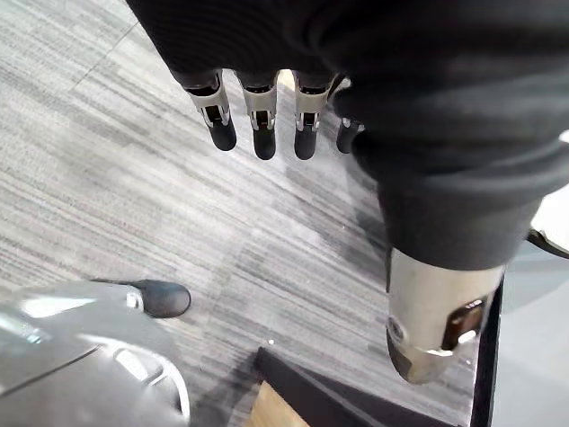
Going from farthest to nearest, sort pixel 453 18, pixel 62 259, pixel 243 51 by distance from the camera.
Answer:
pixel 62 259 > pixel 243 51 > pixel 453 18

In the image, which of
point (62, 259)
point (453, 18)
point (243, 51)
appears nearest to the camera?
point (453, 18)

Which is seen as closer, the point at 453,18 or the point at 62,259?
the point at 453,18

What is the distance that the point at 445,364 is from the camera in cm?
8.4

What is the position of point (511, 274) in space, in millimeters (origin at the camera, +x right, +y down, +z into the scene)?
(657, 177, 762)

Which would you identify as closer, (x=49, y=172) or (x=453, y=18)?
(x=453, y=18)

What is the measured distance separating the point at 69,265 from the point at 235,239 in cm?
29.4

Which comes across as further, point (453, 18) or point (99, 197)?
point (99, 197)

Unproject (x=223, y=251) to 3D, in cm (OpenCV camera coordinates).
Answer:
(-13.0, 8.1, 58.0)

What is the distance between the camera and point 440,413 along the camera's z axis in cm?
63.8

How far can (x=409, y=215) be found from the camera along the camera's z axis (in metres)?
0.06

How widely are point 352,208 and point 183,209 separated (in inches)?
16.42

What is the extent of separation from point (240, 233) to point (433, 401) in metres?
0.62

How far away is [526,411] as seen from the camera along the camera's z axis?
23.40 inches

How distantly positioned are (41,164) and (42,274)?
20.0cm

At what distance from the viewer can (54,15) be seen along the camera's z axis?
58.7 cm

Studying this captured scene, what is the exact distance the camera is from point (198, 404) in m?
0.49

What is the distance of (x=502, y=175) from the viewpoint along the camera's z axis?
5.2 centimetres

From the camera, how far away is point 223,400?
501 millimetres

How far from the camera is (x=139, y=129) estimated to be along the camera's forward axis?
23.37 inches

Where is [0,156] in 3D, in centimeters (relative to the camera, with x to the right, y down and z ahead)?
(-50.1, -9.9, 49.3)

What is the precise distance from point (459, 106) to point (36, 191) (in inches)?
25.86

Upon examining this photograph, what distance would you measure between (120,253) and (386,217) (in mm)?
562
